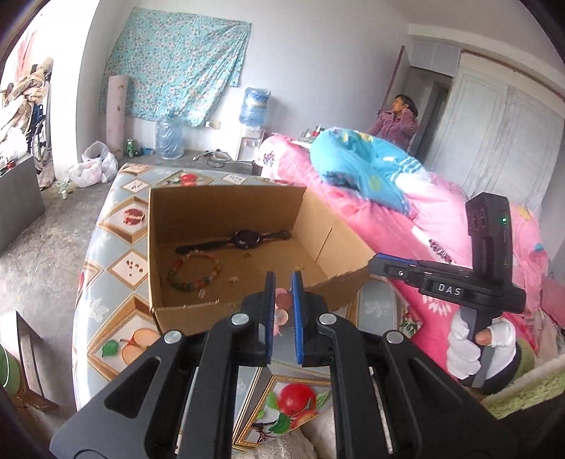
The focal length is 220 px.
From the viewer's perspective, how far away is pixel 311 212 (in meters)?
0.436

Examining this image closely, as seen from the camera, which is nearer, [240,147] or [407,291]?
[407,291]

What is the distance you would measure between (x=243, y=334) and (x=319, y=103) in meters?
2.571

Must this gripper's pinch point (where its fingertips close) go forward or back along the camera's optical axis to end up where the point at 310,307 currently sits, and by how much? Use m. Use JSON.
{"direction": "back", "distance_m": 0.041}

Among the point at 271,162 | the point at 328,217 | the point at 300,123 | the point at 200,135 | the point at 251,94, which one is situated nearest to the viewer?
the point at 328,217

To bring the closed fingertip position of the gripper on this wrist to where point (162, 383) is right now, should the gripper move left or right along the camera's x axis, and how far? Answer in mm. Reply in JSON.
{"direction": "left", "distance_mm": 35}

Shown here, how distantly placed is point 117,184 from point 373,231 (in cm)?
71.4

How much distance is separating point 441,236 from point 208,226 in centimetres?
67.3

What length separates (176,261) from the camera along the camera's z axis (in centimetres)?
32.7

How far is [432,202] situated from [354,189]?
0.294 metres

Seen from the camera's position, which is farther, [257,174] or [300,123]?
[300,123]

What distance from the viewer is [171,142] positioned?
5.686 feet

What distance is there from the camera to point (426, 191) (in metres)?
0.635

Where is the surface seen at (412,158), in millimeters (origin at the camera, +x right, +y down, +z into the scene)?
(594, -309, 848)

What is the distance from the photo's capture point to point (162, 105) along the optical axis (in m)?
1.599

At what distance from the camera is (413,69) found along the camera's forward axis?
7.579 feet

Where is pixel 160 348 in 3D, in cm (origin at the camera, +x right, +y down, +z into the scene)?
(-4.2, 4.2, 5.6)

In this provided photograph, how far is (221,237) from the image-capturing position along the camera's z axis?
0.415 metres

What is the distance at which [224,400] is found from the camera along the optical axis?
41 mm

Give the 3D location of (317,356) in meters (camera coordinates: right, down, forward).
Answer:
(0.011, 0.046, 0.065)

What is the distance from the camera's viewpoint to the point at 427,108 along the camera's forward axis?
9.057ft

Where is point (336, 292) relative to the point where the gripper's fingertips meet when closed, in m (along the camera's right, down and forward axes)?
(0.074, 0.061, 0.160)

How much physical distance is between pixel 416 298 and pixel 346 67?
2.560 m

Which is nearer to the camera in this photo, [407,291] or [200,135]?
[407,291]

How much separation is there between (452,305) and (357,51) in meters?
2.719

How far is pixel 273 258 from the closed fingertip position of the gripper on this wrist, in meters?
0.282

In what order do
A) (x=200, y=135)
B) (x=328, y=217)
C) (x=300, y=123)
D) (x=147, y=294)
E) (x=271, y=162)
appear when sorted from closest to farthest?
(x=147, y=294) → (x=328, y=217) → (x=271, y=162) → (x=200, y=135) → (x=300, y=123)
